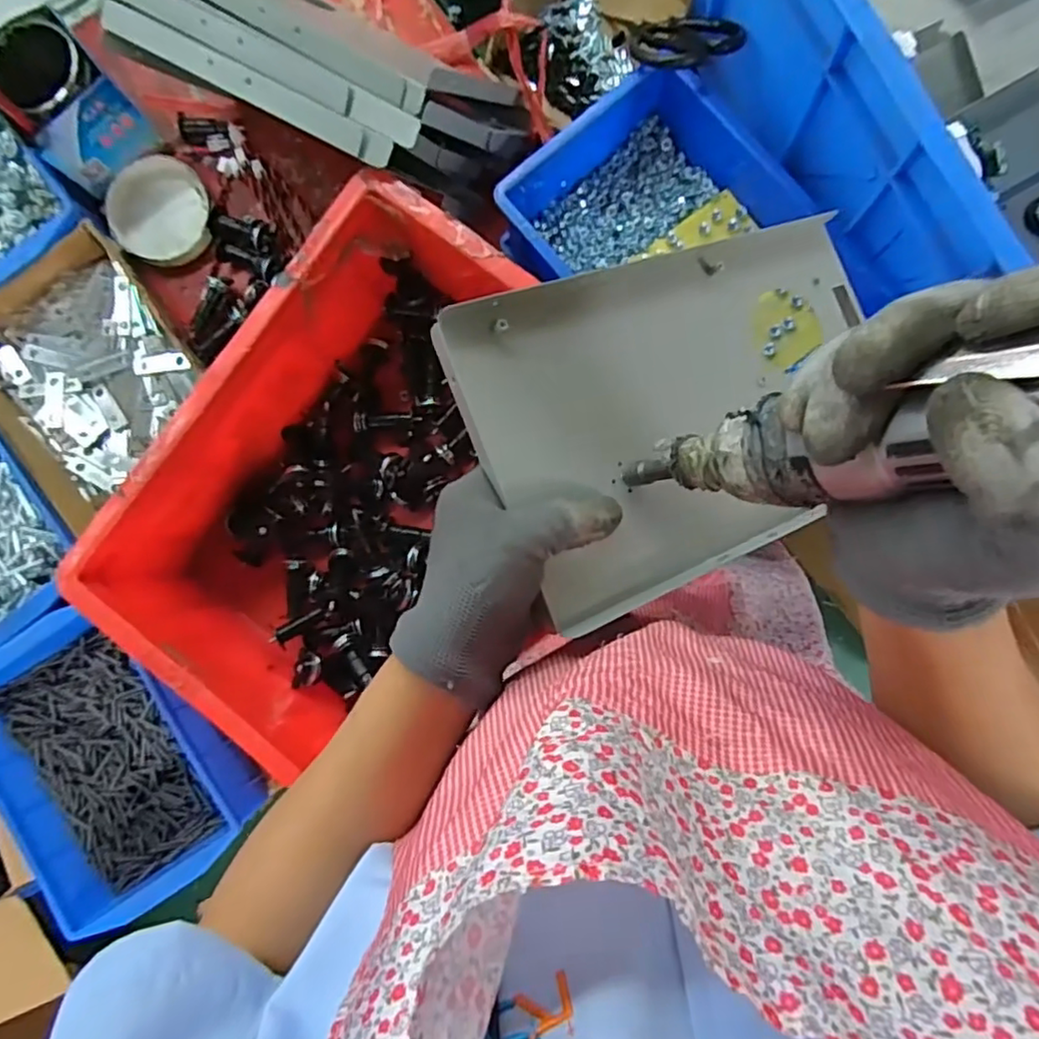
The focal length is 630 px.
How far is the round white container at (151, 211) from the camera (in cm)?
61.3
